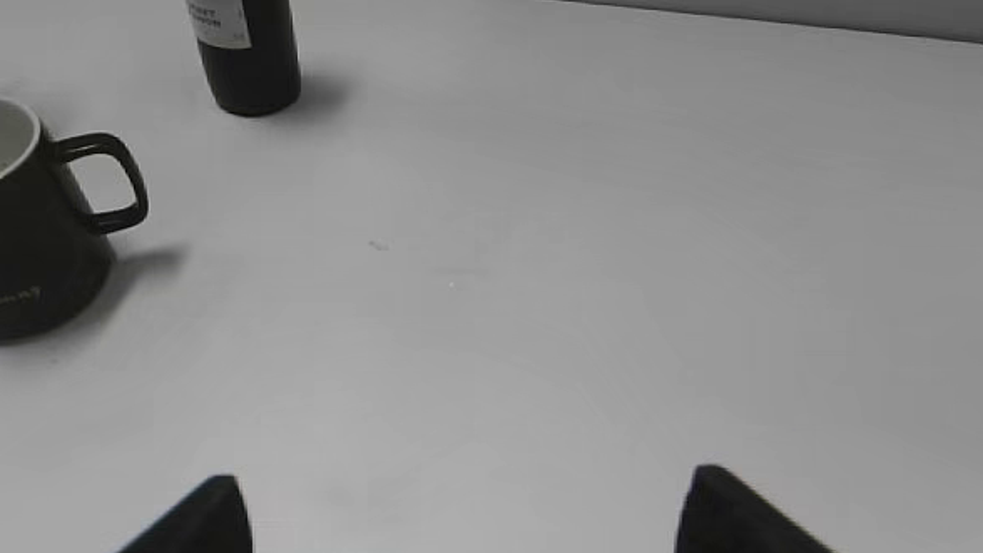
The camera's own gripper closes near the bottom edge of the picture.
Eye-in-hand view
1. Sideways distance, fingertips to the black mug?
19.6cm to the left, more or less.
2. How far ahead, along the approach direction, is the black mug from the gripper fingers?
Approximately 26.9cm.
